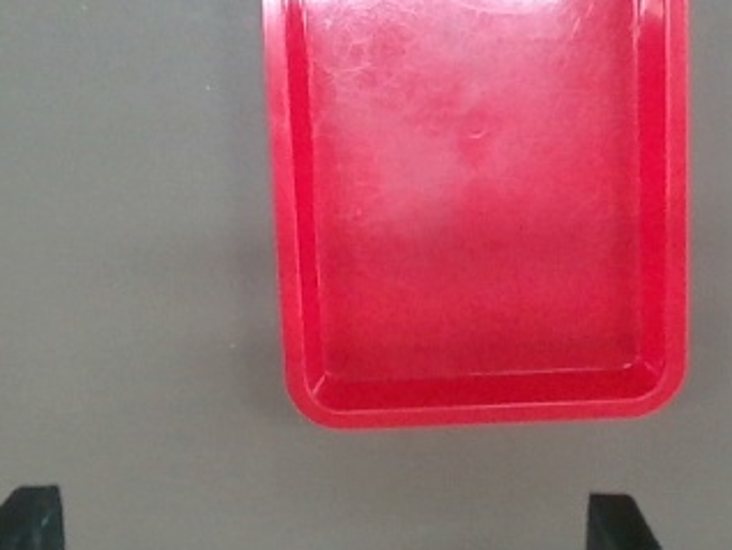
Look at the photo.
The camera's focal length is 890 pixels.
Prompt: Estimate the distance between the camera and point x=127, y=367. Tell me briefly.
Response: 24.9 inches, roughly.

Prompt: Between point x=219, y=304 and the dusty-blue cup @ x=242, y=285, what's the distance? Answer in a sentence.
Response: I'd need a view that shows the dusty-blue cup, and this one doesn't.

Prompt: Point to the red tray, then give the depth in inches.
Response: x=477, y=185, 23.4 inches

Prompt: Estimate how far from the lens point x=403, y=295 is. Answer in a sentence.
Response: The camera is 24.1 inches from point x=403, y=295.

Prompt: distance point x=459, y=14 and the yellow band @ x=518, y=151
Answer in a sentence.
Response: I can't find the yellow band in this picture.

